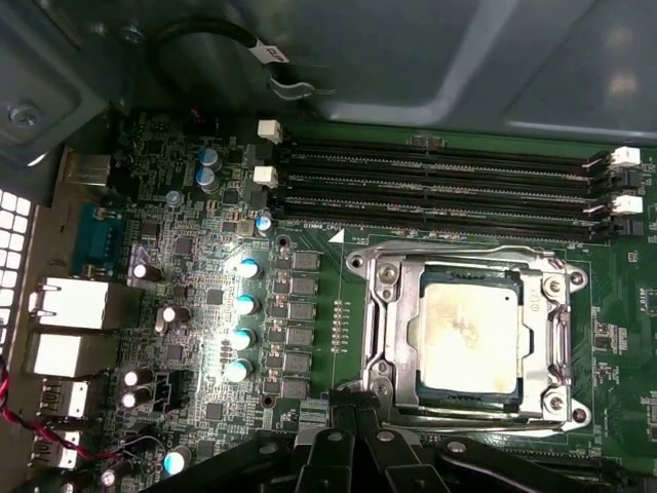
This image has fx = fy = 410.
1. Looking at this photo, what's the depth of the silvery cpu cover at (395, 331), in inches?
6.4 inches.
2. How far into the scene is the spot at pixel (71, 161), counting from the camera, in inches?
6.0 inches.
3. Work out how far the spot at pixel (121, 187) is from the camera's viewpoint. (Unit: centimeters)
16.4 centimeters.
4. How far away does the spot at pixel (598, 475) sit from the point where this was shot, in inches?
6.1 inches.
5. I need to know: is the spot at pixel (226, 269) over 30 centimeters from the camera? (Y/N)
N.
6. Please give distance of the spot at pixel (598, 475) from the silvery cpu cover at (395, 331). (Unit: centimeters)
9.4 centimeters.
